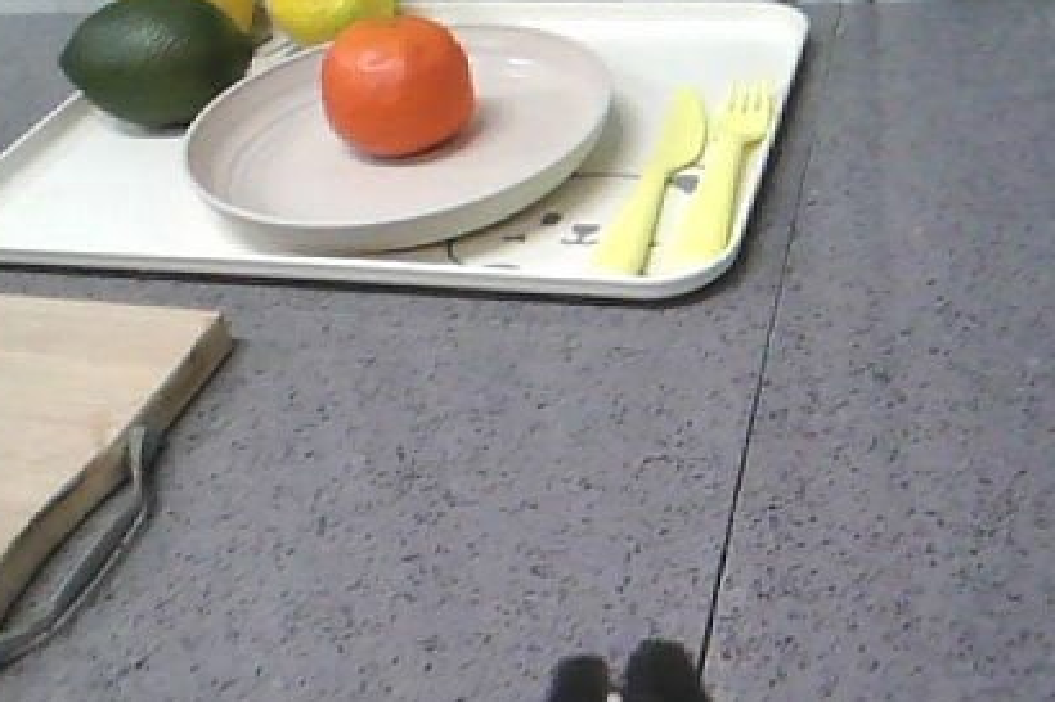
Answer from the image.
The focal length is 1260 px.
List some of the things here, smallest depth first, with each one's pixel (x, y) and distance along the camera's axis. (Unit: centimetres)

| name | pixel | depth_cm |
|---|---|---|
| yellow plastic fork | [706, 227] | 51.5 |
| yellow plastic knife | [623, 245] | 51.7 |
| orange tomato | [400, 86] | 56.2 |

